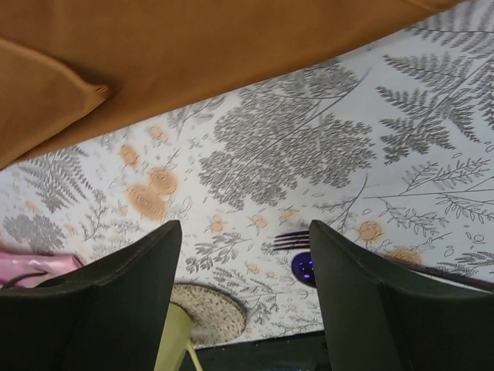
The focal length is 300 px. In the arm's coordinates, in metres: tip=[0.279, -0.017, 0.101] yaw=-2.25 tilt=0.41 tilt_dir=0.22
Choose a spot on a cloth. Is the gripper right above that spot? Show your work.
Cloth: pixel (165, 56)
Going straight down, the gripper lands at: (288, 143)
Error right in the image ≈ -0.088 m
Error up in the image ≈ 0.056 m
Image right, in the arm's axes = (cos(yaw), sin(yaw)) = (cos(-2.25), sin(-2.25)) = (-0.628, -0.778)
Image up, in the arm's axes = (-sin(yaw), cos(yaw)) = (0.778, -0.628)
Move = error right × image right + error up × image up = -0.088 × (-0.628, -0.778) + 0.056 × (0.778, -0.628) = (0.099, 0.033) m
Goal = tip + move = (0.279, -0.017) + (0.099, 0.033) = (0.378, 0.016) m
Length of the move = √(0.099² + 0.033²) = 0.104 m
Lined up (within 0.02 m)? 0.104 ≥ 0.02, so no
